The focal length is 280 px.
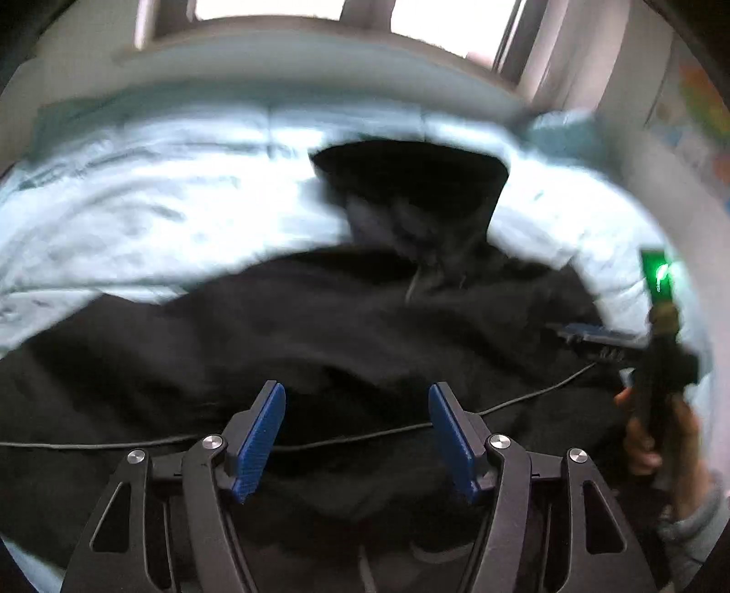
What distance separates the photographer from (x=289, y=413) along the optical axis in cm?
16.6

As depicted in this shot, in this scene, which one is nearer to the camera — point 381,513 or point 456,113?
point 381,513

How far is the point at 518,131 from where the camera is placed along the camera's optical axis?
689mm

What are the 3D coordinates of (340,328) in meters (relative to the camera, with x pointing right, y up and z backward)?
(-0.015, -0.013, -0.215)

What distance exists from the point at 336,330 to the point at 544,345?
230 mm

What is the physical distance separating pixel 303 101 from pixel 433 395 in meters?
0.67

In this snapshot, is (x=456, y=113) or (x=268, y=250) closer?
(x=268, y=250)

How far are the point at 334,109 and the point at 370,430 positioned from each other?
64.1 centimetres

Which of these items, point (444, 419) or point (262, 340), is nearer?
point (444, 419)

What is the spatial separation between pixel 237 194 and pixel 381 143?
0.19m

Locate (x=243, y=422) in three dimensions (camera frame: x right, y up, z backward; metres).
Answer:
(-0.040, -0.038, -0.086)

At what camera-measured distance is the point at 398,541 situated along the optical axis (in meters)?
0.13

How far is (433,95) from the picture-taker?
60.7 centimetres

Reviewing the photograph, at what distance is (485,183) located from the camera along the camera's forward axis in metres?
0.33

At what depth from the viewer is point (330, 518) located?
13.1cm

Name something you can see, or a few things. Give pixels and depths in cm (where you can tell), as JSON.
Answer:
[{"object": "thin black cable", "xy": [365, 437]}, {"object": "black hoodie", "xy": [347, 329], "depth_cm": 21.6}, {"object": "pale blue bedspread", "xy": [151, 210], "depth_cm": 25.0}]

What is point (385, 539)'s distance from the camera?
0.421 feet

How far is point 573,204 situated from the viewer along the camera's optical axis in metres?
0.52
